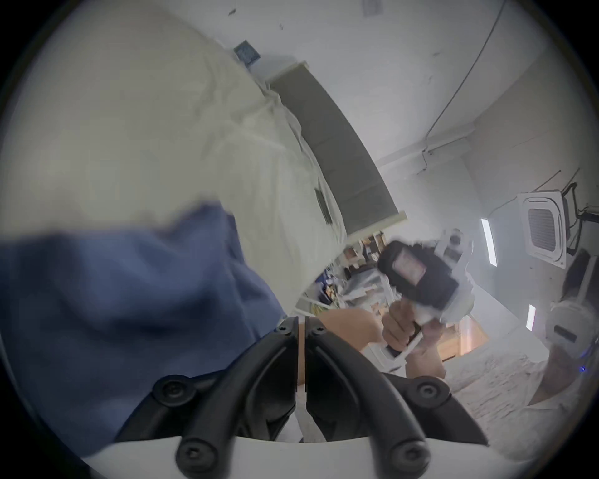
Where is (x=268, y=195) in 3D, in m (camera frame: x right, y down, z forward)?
(-0.065, -0.091, 0.353)

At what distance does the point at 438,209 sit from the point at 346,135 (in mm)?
4240

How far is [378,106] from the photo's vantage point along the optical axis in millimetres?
1629

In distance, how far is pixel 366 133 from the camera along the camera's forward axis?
2293mm

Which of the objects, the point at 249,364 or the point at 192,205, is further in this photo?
the point at 192,205

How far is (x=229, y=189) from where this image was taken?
24.6 centimetres

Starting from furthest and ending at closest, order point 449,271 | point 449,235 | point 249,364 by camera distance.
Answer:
point 449,235, point 449,271, point 249,364

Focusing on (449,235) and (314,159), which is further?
(314,159)

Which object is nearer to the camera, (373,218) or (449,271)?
(449,271)

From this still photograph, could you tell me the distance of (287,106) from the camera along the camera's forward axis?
0.84 m

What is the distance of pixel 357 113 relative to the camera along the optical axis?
1.72 meters

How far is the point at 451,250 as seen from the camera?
15.9 centimetres

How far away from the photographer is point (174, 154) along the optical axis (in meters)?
0.16

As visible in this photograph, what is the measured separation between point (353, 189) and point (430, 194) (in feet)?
14.05

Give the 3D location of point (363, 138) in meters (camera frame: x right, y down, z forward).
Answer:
(1.042, -1.648, 2.473)

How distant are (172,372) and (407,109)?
121.03 inches

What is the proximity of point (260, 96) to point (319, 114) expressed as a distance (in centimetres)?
35.9

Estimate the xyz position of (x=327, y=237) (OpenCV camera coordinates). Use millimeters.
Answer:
(104, -10, 666)

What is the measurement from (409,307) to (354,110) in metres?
2.22

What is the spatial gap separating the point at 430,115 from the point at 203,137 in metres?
3.54

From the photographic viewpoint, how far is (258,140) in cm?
40.4

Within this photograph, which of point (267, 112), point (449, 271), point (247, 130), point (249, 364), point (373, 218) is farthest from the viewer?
point (373, 218)

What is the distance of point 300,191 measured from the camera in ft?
1.87
